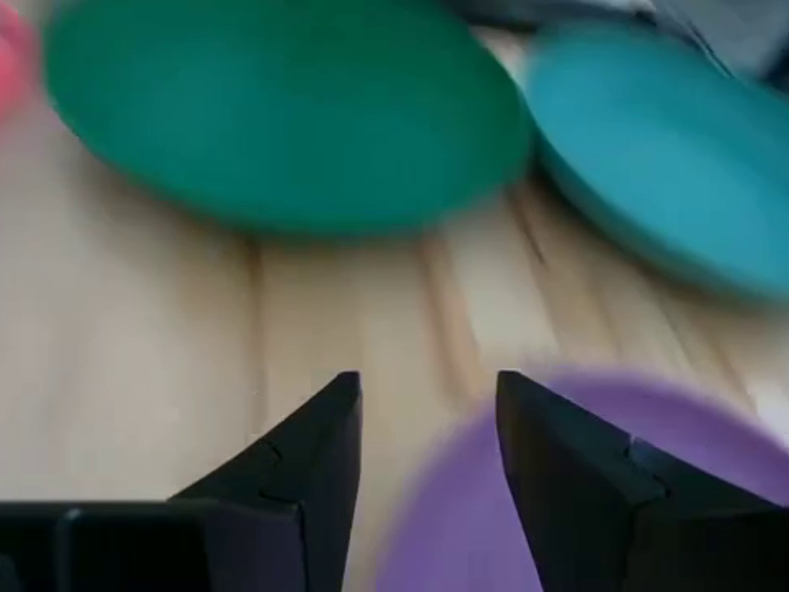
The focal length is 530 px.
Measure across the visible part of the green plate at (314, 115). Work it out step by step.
Physical size ≈ 23.1 cm
Edge pixels: (61, 117), (526, 117)
Size in pixels = 526 - 61 = 465 px
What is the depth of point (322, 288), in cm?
24.4
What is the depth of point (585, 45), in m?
0.379
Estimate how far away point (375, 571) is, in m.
0.177
